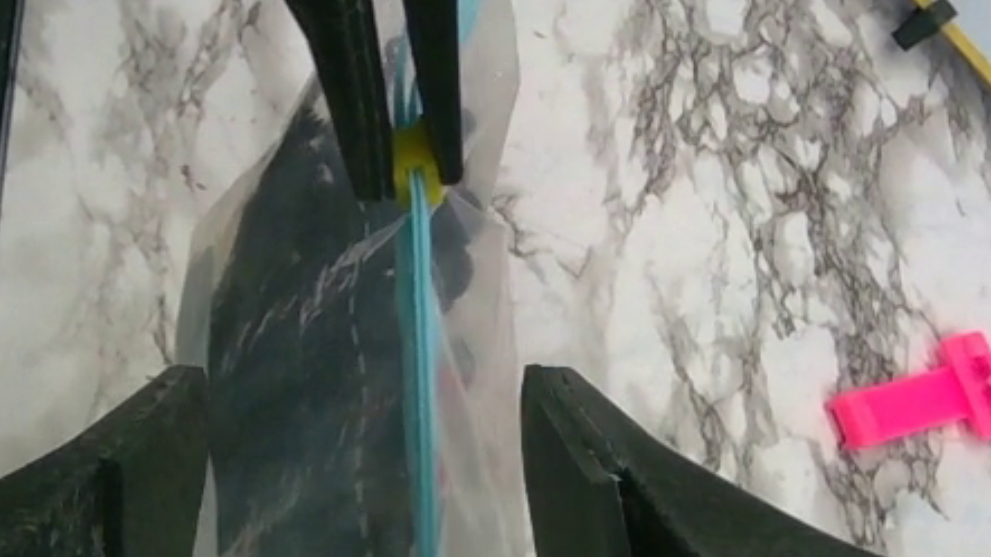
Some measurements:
With the gripper as reference, the pink clip sits to the right.
Measured along the approach axis, the fingertips are short of the pink clip by 6.3 inches.
